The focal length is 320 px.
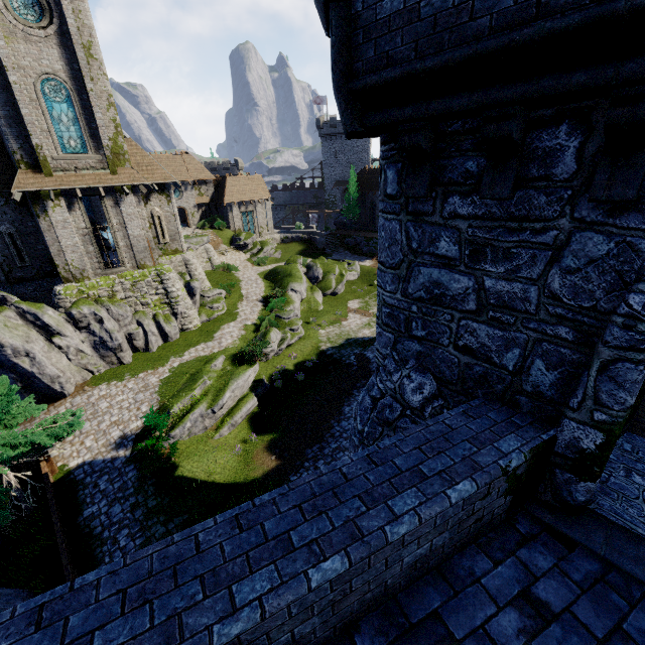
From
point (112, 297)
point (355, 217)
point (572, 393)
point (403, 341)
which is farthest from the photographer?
point (355, 217)

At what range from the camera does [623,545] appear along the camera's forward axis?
3615mm

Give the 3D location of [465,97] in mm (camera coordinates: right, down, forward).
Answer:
(1428, -2256, 3230)

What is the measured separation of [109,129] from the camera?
20.2 m

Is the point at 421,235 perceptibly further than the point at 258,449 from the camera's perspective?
No

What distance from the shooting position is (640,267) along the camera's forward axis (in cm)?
298

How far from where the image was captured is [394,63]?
3568mm

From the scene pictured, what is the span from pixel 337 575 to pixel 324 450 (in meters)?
15.1

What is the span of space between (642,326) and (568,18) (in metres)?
2.61

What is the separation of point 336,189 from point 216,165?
24.8 meters

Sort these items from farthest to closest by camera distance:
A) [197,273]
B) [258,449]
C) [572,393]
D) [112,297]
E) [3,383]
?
[197,273]
[112,297]
[258,449]
[3,383]
[572,393]

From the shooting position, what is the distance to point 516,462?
3570 millimetres

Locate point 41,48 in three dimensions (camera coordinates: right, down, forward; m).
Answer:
(-15.05, -14.68, 17.30)

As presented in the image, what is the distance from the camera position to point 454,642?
9.86 feet

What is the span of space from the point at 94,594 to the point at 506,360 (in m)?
4.82

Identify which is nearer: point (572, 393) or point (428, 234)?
point (572, 393)

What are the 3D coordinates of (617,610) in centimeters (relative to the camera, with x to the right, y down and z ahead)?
(287, 280, 314)

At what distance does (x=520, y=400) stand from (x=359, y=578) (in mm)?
2920

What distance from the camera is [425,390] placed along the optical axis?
16.9 ft

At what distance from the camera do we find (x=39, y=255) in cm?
2186

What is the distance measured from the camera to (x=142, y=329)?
2289 centimetres

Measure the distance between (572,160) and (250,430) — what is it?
18.4 m

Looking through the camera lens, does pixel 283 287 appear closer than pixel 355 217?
Yes
